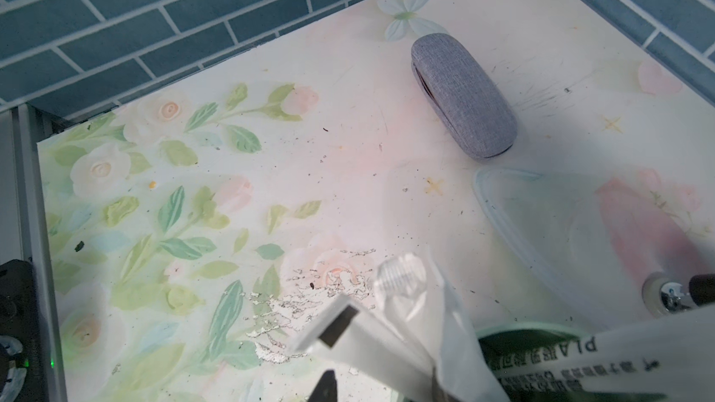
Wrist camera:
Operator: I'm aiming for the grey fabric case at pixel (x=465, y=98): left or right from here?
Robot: right
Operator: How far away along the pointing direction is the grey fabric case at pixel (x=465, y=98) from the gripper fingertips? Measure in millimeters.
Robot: 258 millimeters
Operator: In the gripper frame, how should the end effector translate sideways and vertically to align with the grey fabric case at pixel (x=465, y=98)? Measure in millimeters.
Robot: right 89 millimeters / up 57 millimeters
